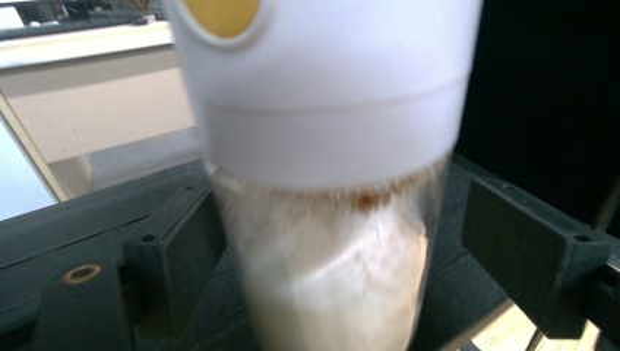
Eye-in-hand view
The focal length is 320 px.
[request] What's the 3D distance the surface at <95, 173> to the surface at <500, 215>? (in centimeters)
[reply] 160.6 cm
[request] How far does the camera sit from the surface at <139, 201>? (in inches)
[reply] 8.7 in
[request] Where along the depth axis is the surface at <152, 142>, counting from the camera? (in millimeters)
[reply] 1425 mm
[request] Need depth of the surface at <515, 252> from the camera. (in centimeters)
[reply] 8.0 cm
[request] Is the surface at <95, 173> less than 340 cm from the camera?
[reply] Yep
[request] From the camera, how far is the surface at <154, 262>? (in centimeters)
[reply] 6.6 cm
